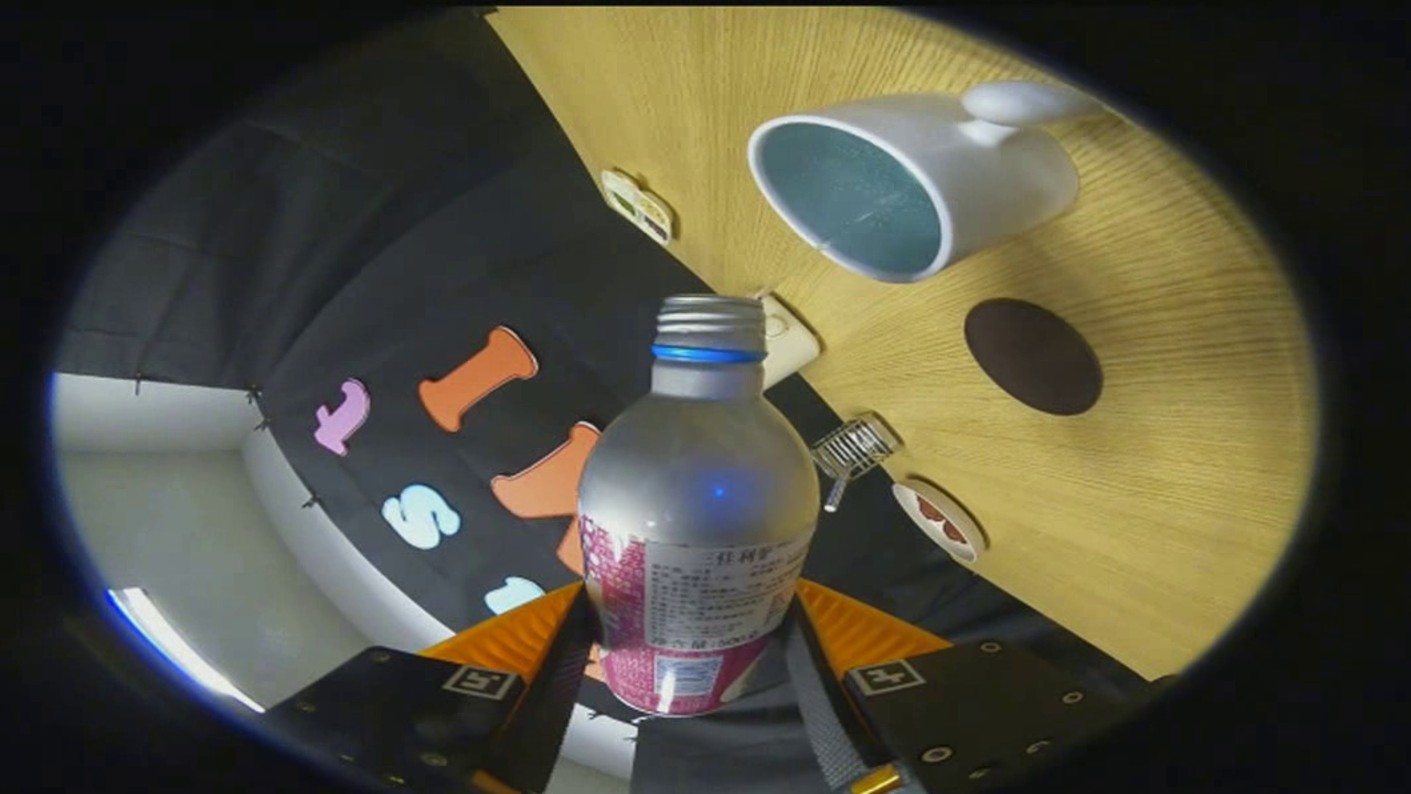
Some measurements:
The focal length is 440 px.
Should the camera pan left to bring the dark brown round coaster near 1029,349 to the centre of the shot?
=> No
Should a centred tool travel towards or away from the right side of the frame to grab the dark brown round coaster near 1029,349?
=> Towards
